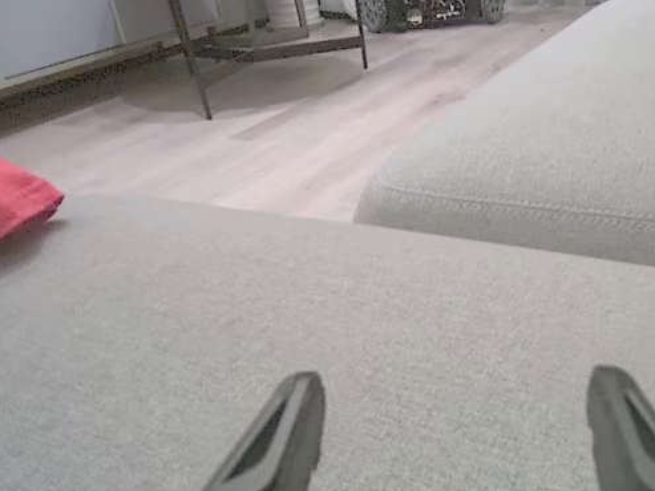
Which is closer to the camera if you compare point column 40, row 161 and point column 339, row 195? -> point column 339, row 195
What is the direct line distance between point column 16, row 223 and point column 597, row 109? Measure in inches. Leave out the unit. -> 18.9
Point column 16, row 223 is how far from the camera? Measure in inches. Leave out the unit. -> 17.8
